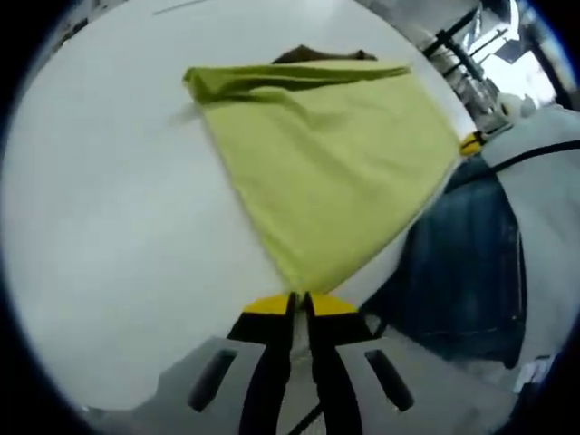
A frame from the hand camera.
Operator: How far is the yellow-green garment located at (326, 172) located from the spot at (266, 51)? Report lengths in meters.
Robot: 0.168 m
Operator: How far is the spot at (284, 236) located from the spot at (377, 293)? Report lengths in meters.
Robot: 0.094 m
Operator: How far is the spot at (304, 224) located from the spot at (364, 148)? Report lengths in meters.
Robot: 0.091 m
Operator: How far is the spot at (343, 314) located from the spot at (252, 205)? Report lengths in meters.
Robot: 0.085 m
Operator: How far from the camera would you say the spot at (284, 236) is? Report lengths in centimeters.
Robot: 12.4 cm
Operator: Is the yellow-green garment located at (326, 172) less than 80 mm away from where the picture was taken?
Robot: no
